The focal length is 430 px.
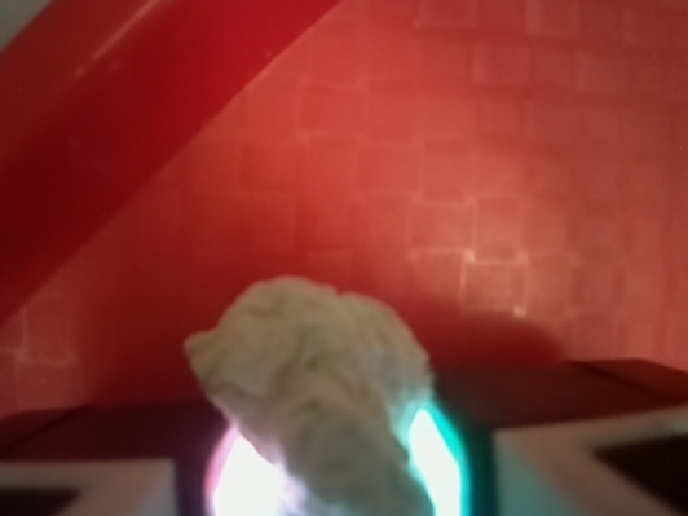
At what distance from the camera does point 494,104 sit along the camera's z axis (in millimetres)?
69

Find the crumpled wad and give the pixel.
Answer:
[322, 379]

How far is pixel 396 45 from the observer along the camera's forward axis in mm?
67

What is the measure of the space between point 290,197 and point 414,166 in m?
0.021

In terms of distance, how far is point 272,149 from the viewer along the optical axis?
6.7 centimetres

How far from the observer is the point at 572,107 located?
7.0 centimetres

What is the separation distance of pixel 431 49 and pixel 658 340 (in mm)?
66

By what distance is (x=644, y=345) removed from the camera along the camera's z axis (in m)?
0.075

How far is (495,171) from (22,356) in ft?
0.276

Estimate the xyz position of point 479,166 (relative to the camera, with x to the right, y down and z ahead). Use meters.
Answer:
(0.022, -0.015, 0.070)

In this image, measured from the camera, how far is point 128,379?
6.8 centimetres

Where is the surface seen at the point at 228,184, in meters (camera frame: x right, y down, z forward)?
(-0.018, -0.012, 0.067)

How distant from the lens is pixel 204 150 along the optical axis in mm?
66

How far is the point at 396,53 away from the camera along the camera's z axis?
0.220 feet

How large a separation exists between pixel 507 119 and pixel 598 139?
0.017m
